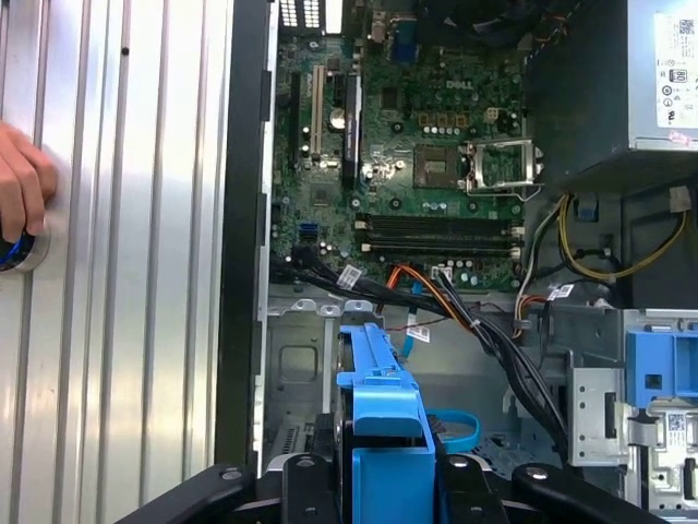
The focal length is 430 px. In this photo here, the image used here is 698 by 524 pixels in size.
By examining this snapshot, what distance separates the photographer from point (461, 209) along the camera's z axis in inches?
16.55

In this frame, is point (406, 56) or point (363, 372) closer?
point (363, 372)

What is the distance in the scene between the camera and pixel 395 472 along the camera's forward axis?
11.6 centimetres

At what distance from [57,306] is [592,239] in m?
0.53

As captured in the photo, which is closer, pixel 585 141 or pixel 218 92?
pixel 585 141

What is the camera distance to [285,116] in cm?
41.7

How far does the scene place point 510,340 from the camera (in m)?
0.35

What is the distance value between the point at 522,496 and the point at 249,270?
0.18m

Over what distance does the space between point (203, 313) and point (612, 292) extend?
377mm

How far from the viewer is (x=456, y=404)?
1.405 feet

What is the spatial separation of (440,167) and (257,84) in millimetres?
218

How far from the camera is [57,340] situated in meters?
0.41

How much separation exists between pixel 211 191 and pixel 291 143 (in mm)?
94

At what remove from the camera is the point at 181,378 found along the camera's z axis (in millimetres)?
417

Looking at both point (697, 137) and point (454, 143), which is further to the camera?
point (454, 143)

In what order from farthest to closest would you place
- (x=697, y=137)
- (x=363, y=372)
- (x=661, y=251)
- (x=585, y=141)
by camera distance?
(x=661, y=251) → (x=585, y=141) → (x=697, y=137) → (x=363, y=372)

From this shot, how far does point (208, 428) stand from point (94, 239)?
216 millimetres

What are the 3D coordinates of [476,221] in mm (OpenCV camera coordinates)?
(124, -45, 414)

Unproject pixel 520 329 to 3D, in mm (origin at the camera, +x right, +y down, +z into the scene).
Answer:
(157, 55, 391)

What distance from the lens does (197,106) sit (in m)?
0.43

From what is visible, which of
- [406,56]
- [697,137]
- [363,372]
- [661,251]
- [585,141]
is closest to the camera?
[363,372]

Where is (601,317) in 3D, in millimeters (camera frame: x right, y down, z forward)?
(175, 34, 296)

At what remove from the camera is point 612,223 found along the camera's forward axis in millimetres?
436
